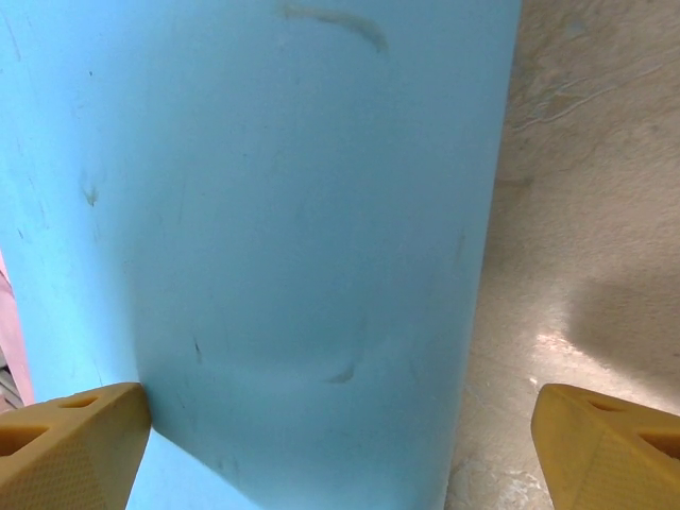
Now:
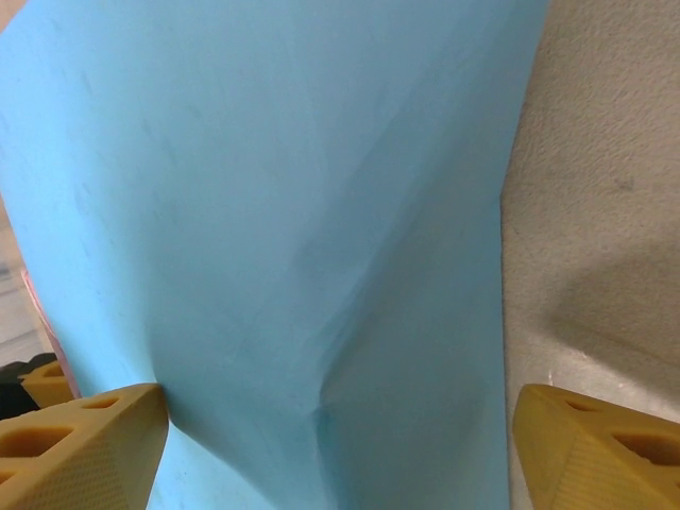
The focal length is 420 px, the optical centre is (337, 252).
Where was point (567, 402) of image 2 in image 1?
on the gripper
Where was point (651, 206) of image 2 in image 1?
out of view
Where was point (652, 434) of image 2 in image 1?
on the gripper
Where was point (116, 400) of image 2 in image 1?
on the gripper
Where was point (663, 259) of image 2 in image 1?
out of view
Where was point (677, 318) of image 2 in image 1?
out of view
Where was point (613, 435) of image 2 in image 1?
on the gripper
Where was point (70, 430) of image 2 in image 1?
on the gripper
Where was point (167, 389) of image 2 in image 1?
on the gripper
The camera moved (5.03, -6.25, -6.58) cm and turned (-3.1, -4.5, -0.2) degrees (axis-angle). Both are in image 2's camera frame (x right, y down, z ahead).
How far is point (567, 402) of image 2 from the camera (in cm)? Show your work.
Match in image 1: it moves with the camera, so can't triangulate
Depth: about 8.1 cm
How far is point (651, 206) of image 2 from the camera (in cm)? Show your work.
Match in image 1: out of view, so can't triangulate
Depth: about 8.1 cm
